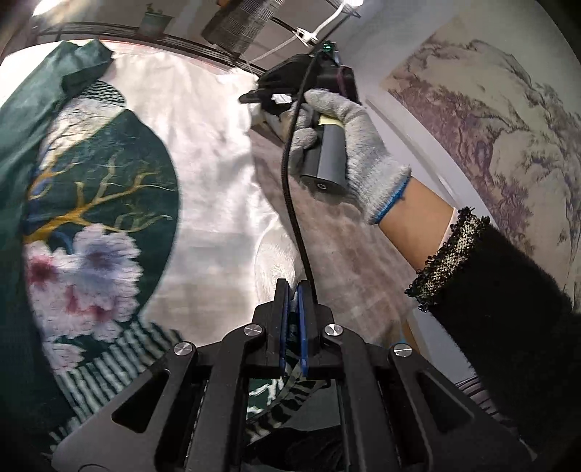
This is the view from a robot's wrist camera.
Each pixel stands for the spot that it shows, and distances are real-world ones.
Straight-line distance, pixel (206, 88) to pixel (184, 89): 5.3 centimetres.
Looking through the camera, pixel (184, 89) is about 27.0 centimetres away.
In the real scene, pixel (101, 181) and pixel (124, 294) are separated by 9.5 centimetres, point to point.
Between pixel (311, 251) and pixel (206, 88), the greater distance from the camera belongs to pixel (206, 88).
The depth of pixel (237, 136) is 26.6 centimetres.
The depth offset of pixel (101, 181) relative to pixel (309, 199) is -17.6 centimetres.
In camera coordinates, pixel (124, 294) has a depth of 10.4 centimetres.
